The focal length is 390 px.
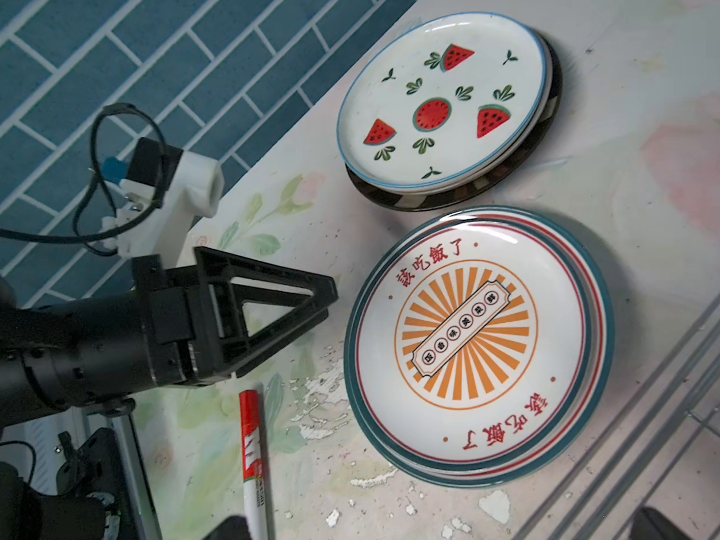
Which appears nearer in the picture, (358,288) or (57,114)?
(358,288)

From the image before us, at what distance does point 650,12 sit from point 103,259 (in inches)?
27.31

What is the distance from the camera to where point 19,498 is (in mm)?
339

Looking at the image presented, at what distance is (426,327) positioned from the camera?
30.5 centimetres

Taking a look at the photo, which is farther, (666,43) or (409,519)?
(666,43)

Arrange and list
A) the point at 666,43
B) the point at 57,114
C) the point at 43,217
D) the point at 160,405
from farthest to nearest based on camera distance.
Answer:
the point at 43,217 → the point at 57,114 → the point at 160,405 → the point at 666,43

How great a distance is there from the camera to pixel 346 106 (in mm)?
441

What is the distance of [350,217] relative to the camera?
429mm

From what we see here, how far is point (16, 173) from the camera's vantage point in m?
0.51

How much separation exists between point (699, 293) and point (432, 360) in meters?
0.19

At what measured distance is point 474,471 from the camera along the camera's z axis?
0.23 m

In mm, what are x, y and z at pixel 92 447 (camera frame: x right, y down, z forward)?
(-270, 176, 450)

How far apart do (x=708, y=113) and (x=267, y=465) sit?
458mm

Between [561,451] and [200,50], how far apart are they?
553 millimetres

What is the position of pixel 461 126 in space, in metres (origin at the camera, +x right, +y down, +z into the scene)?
(0.098, -0.125, 0.364)

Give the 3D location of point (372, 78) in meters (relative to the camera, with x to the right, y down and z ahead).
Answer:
(0.020, -0.194, 0.451)

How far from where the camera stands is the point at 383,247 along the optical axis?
38.7 centimetres

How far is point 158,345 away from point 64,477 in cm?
32.9

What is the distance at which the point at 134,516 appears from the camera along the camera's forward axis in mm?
386

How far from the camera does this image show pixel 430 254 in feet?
1.07

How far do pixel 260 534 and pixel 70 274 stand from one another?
0.44 m

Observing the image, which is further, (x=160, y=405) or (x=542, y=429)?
(x=160, y=405)

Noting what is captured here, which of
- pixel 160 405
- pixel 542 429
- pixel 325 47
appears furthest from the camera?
pixel 325 47
